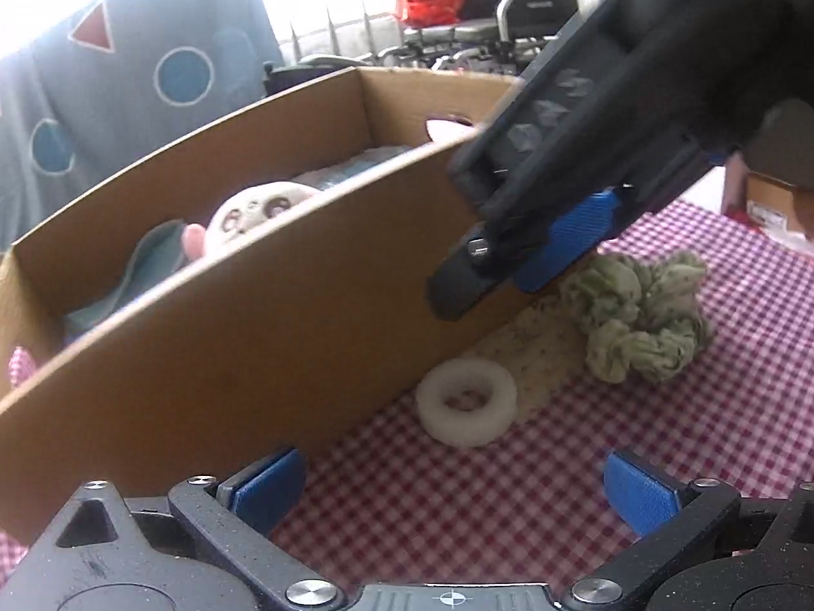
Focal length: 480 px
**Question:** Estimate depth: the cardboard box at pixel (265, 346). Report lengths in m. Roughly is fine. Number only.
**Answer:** 0.16

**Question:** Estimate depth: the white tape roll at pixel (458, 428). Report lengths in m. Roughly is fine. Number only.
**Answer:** 0.20

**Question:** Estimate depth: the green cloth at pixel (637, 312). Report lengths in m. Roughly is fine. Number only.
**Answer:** 0.21

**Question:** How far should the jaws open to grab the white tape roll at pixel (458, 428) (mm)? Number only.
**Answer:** 44

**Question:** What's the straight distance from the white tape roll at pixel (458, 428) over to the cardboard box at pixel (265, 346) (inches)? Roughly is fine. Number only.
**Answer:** 3

